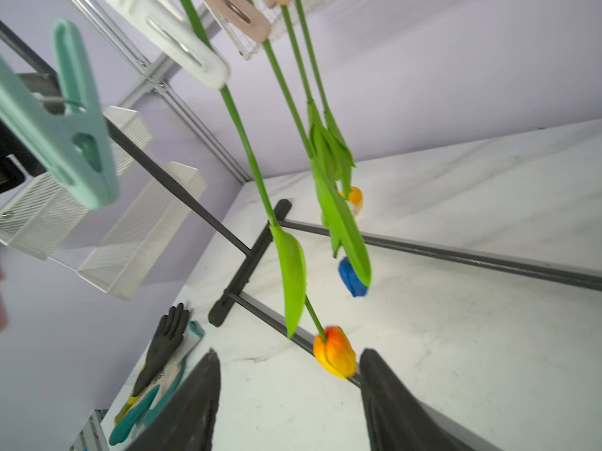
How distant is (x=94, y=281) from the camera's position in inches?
19.99

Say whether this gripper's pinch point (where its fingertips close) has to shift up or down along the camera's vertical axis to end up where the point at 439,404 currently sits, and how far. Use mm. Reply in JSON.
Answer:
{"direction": "down", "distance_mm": 129}

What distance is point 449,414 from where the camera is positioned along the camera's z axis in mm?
275

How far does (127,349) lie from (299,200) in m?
0.59

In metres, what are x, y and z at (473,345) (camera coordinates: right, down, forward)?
(0.191, 0.125, 0.296)

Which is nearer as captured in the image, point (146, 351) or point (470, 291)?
point (470, 291)

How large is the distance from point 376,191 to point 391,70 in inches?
7.78

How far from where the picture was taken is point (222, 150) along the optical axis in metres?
0.82

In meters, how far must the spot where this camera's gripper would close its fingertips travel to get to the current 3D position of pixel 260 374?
0.37

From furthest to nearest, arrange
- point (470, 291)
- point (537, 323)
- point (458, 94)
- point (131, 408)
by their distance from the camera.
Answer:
point (131, 408) → point (458, 94) → point (470, 291) → point (537, 323)

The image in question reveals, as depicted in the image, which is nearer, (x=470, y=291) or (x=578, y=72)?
(x=470, y=291)

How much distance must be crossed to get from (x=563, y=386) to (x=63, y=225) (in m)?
0.75

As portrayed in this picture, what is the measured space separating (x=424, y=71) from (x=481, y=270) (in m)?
0.30

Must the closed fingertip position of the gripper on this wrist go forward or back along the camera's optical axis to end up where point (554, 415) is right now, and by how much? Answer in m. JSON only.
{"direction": "forward", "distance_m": 0.143}

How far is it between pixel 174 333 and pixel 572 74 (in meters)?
0.81

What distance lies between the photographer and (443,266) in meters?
0.36

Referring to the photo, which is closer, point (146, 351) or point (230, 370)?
point (230, 370)

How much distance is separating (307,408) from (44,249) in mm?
531

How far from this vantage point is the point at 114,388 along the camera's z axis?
637 mm

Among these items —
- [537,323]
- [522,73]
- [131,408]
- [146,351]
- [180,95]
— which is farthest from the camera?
[180,95]

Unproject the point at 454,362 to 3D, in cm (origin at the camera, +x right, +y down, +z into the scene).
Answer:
(17.1, 14.2, 29.6)

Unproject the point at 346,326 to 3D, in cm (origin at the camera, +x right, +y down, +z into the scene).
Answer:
(6.7, 14.1, 38.7)

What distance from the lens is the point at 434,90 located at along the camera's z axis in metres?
0.43

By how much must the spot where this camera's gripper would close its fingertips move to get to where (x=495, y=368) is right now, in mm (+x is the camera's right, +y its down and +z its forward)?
(205, 89, 180)

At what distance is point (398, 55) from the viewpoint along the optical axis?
0.41 meters

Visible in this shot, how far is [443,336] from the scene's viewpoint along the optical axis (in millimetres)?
316

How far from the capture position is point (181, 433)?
0.06 m
